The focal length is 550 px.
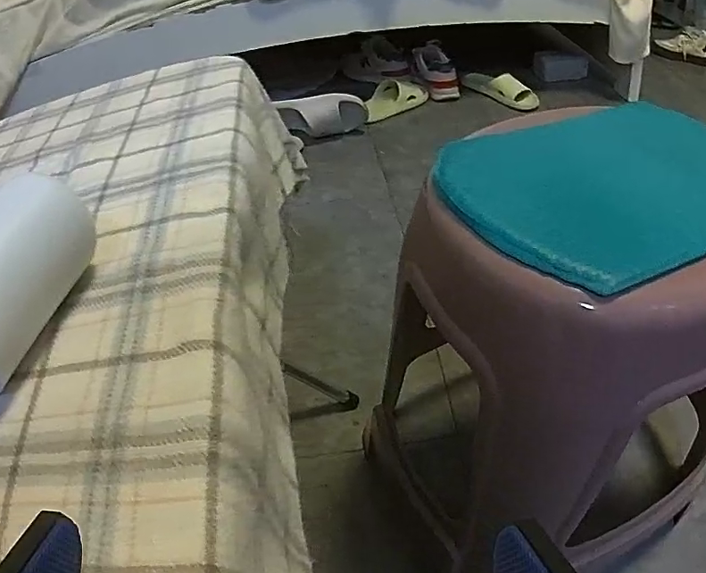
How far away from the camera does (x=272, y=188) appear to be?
16.60 inches

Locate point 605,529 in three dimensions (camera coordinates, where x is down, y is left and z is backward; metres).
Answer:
(0.286, -0.323, -0.585)

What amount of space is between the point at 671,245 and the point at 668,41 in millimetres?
2005

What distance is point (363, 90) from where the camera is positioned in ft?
4.923

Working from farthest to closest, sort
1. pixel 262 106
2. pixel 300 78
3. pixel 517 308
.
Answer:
pixel 300 78
pixel 262 106
pixel 517 308

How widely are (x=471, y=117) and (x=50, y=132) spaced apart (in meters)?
1.153

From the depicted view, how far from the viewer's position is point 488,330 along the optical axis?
348 mm

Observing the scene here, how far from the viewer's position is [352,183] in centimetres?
121.1

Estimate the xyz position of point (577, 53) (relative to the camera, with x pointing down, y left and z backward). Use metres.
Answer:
(-0.756, -0.721, -1.541)

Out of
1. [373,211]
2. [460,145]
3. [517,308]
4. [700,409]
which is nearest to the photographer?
[517,308]

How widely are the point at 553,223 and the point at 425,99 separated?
1.218 metres

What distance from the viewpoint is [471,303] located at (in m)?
0.355

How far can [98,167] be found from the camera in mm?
371

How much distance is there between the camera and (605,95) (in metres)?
1.471

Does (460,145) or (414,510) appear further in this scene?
(414,510)

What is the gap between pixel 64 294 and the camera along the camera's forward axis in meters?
0.251

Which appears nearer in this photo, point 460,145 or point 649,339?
point 649,339

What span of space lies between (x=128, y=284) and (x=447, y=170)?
0.233 metres

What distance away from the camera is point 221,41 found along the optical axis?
1.207 m

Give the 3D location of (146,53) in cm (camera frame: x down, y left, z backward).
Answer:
(-58.1, 47.7, -119.0)

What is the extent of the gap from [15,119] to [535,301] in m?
0.546

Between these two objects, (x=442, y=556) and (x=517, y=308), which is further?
(x=442, y=556)

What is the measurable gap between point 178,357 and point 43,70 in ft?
4.267
